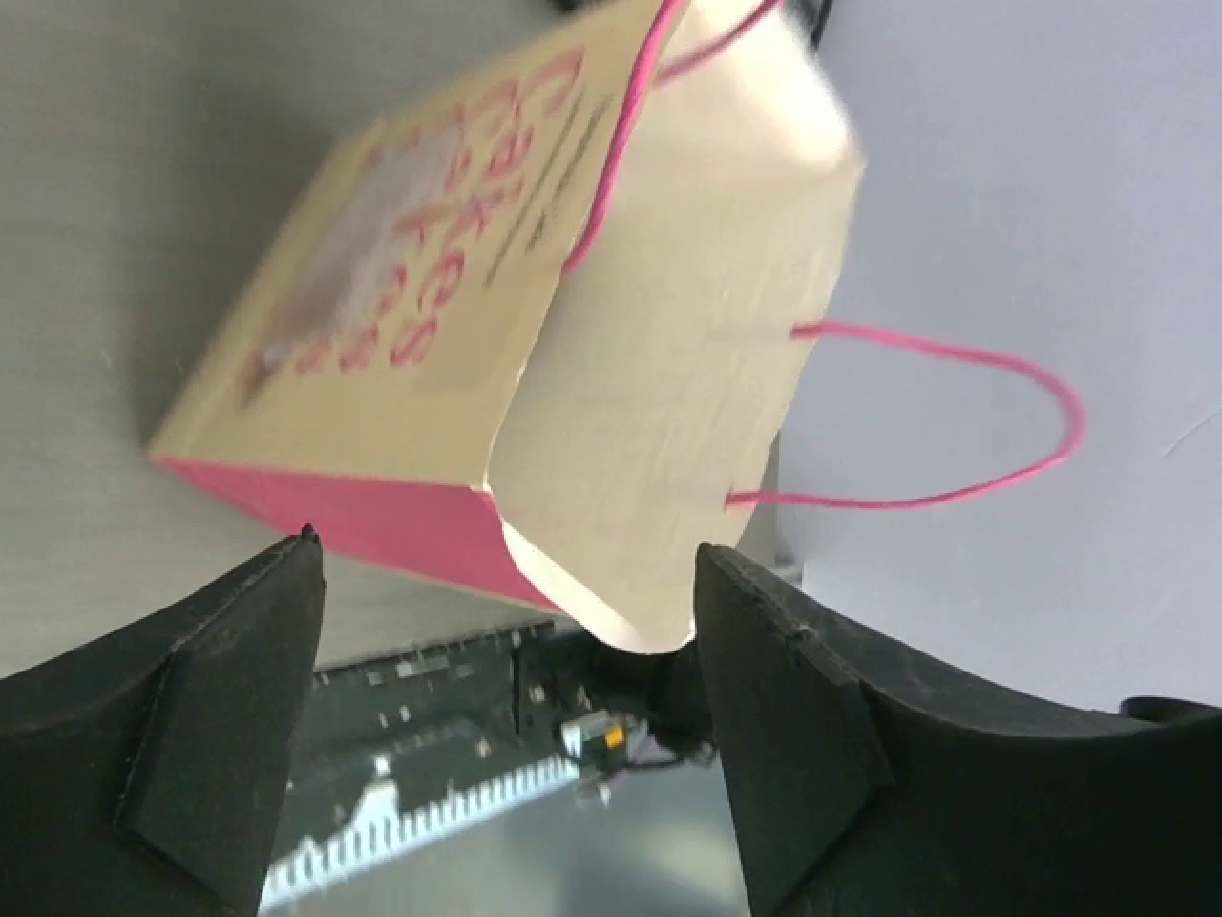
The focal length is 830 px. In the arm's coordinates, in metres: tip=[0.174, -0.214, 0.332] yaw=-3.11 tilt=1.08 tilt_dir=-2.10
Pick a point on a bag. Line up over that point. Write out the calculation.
Bag: at (354, 425)
Where the gripper would land: (27, 490)
Gap right in the image: about 0.048 m
Gap up in the image: about 0.027 m
Image right, in the arm's axes = (cos(yaw), sin(yaw)) = (cos(-3.11), sin(-3.11)) = (-1.000, -0.032)
Image up, in the arm's axes = (-sin(yaw), cos(yaw)) = (0.032, -1.000)
Move = gap right * image right + gap up * image up = 0.048 * (-1.000, -0.032) + 0.027 * (0.032, -1.000) = (-0.047, -0.029) m
Goal = tip + move = (0.174, -0.214) + (-0.047, -0.029) = (0.127, -0.243) m
Length of the move = sqrt((-0.047)^2 + (-0.029)^2) = 0.055 m
Lined up before moving (within 0.02 m)? 0.055 >= 0.02, so no
